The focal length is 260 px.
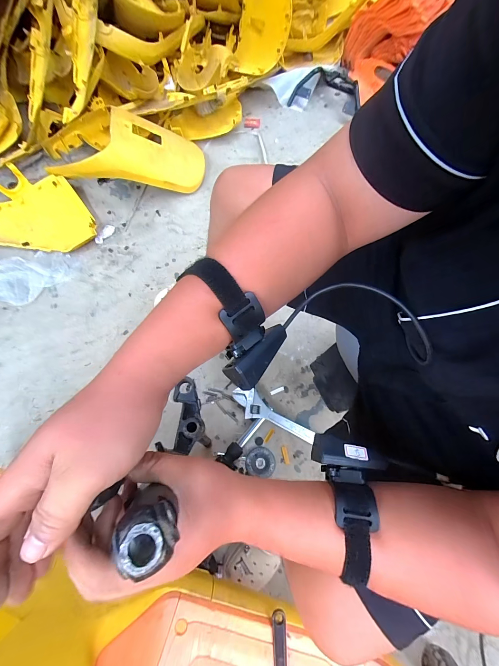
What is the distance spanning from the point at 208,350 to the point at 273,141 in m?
1.241

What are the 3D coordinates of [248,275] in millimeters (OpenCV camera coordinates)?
(-1, -47, 213)

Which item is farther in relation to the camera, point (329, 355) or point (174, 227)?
point (174, 227)

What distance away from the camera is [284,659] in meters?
0.431

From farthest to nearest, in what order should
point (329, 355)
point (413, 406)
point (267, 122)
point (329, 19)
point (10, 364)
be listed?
1. point (329, 19)
2. point (267, 122)
3. point (10, 364)
4. point (329, 355)
5. point (413, 406)

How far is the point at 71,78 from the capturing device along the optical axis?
1.030 metres

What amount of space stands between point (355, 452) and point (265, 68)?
1479 mm

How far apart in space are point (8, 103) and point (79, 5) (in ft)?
1.497

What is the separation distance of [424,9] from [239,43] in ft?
2.589

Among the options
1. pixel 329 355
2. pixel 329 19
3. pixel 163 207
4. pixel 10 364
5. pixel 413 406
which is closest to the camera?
pixel 413 406

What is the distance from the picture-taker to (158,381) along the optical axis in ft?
0.612

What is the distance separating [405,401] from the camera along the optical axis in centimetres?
33.9

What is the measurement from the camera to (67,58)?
1.026 meters

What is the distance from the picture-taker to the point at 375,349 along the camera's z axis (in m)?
0.386

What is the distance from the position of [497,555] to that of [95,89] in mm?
1779

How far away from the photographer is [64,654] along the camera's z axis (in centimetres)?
29.4

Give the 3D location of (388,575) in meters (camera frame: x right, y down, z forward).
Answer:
(0.112, 0.196, 0.213)

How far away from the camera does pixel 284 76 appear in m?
1.181

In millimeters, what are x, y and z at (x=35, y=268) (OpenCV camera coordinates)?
(-778, -234, 962)

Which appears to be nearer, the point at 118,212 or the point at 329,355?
the point at 329,355

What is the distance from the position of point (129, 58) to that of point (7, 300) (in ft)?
3.671

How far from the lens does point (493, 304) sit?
0.222 metres

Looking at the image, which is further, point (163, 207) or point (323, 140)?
point (323, 140)
